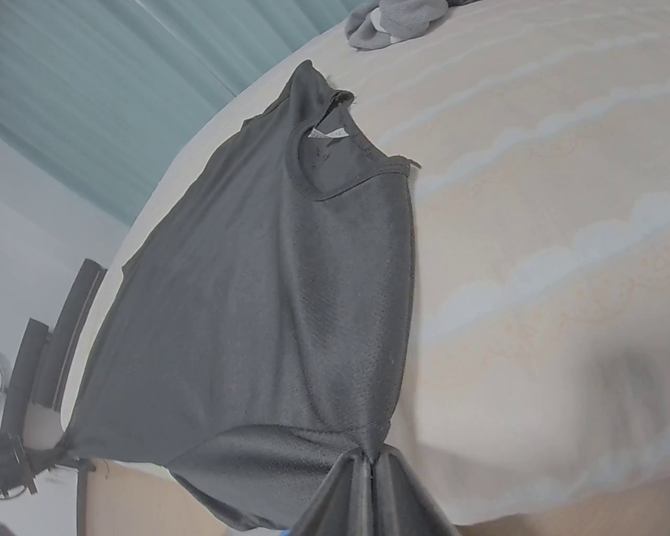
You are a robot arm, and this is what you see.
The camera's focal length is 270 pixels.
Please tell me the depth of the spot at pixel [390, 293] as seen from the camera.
Around 10.8cm

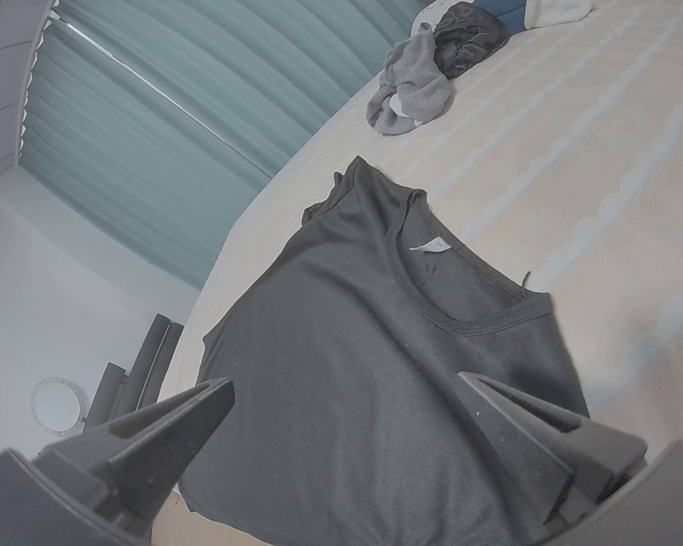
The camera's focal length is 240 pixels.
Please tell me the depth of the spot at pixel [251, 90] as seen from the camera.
Around 122.1cm

